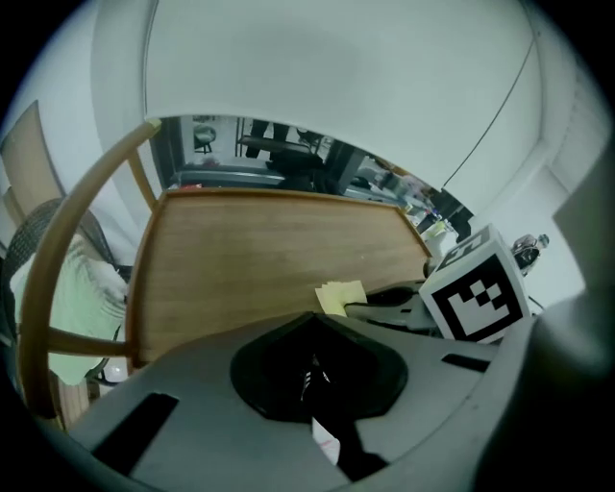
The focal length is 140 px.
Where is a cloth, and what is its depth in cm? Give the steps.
Location: (340, 296)
Edges: (318, 300), (365, 298)
Size in the image = sqrt((365 - 318)^2 + (300 - 298)^2) = 47 px
True size ≈ 6.7 cm
Depth = focal length * true size / size in the image = 140 * 6.7 / 47 = 20.0 cm
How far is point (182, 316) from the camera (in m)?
0.13
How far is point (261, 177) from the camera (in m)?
0.71
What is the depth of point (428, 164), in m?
0.66
